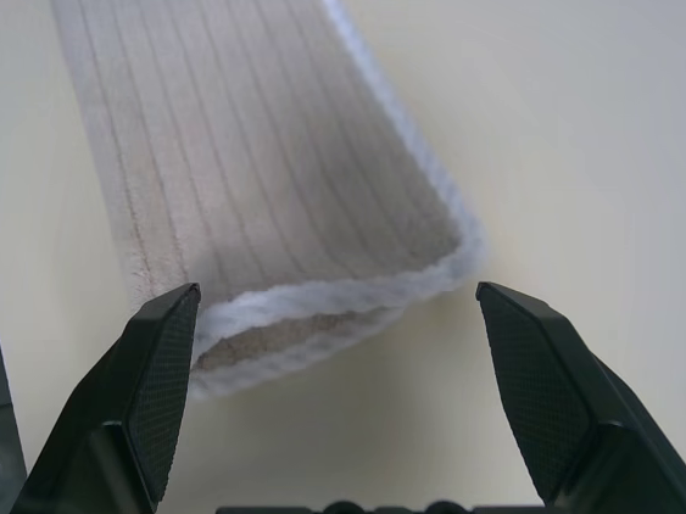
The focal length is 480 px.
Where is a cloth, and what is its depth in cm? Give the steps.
Pixel: (269, 174)
Endpoints: (105, 195), (406, 116)
Apparent size = √((406 − 105)² + (195 − 116)²) = 311 px
Actual size ≈ 12.9 cm
Depth = focal length × actual size / apparent size = 480 × 12.9 / 311 = 19.9 cm
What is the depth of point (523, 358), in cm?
10.4
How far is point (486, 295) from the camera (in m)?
0.126
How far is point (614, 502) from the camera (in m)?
0.075
